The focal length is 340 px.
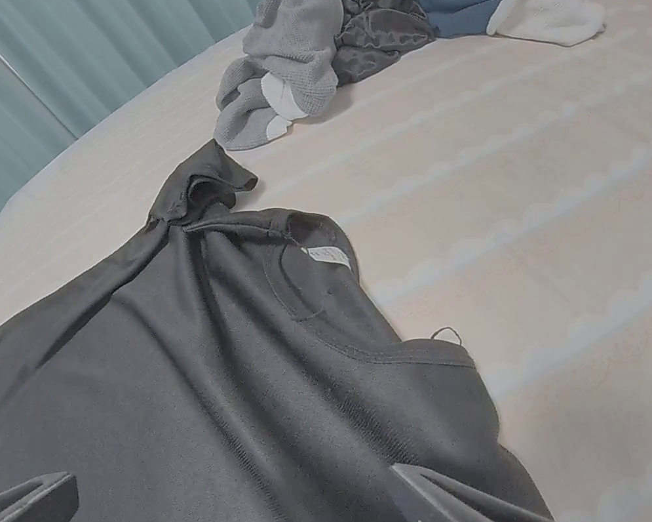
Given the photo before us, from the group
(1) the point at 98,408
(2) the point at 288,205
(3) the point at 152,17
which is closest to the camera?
(1) the point at 98,408

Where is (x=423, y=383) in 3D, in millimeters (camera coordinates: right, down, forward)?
(50, 59, 165)

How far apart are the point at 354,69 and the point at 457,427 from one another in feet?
1.323

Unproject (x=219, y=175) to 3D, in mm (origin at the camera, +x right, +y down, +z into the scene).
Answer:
(-98, -84, 312)

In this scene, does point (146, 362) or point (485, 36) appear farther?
point (485, 36)

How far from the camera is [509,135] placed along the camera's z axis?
27.1 centimetres

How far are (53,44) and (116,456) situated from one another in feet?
5.500

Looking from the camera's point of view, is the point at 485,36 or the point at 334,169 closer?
the point at 334,169

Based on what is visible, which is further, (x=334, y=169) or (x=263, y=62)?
(x=263, y=62)

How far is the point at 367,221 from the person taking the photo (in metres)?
0.255

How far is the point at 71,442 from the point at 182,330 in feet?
0.445

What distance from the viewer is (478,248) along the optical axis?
215 millimetres

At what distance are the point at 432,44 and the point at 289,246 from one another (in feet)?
1.209

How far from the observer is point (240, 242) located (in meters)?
0.277

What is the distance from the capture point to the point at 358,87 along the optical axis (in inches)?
15.99

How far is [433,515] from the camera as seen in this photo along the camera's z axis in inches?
2.73

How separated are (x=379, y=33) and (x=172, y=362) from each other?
0.456 m

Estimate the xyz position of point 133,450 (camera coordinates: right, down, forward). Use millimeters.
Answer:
(-123, 126, 178)

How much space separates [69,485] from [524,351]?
20.1 centimetres

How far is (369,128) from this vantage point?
33.7 cm

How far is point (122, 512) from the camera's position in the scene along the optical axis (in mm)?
149

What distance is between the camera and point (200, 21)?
1.213m

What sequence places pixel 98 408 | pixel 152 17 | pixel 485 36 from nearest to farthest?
pixel 98 408 < pixel 485 36 < pixel 152 17
